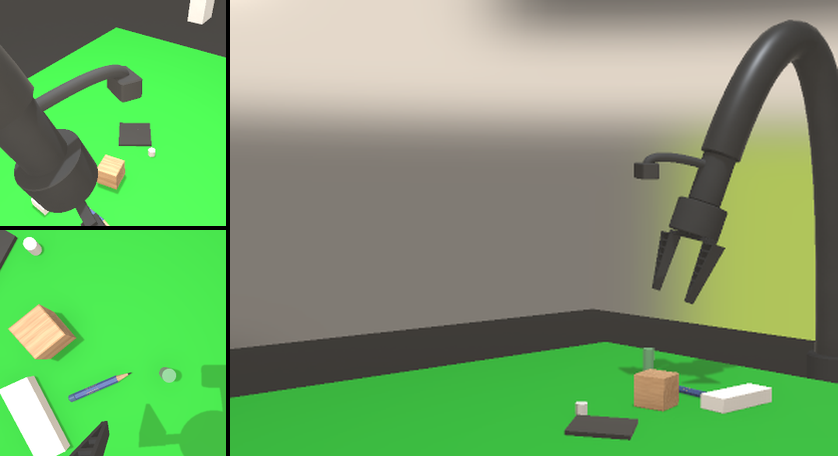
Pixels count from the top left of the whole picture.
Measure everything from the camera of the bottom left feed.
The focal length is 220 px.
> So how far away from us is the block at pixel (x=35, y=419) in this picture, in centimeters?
About 29.5 centimeters
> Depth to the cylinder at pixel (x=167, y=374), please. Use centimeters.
About 24.5 centimeters
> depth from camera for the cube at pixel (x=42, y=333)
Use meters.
About 0.275 meters
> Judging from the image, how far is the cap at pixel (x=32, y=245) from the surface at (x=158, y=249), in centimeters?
About 15.8 centimeters
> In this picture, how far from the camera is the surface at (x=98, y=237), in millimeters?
About 321 millimeters
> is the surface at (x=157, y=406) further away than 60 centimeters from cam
No
